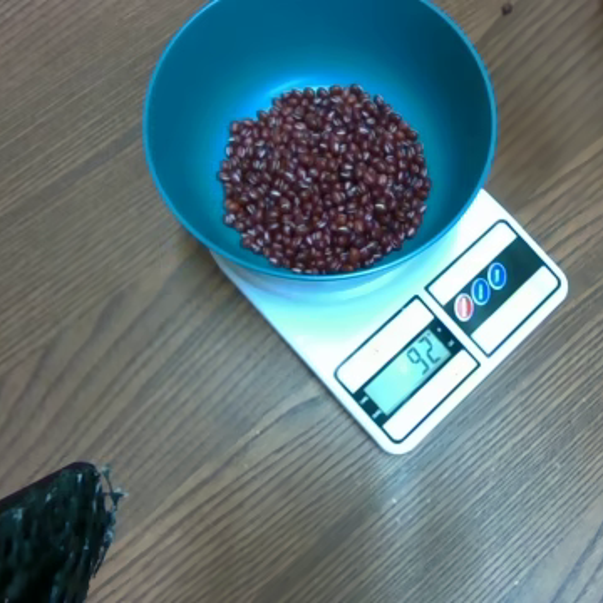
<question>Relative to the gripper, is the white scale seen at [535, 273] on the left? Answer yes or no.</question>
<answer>No</answer>
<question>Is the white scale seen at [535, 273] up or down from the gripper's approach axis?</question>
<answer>down</answer>
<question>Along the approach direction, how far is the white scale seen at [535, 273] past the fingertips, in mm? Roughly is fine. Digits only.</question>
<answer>233</answer>
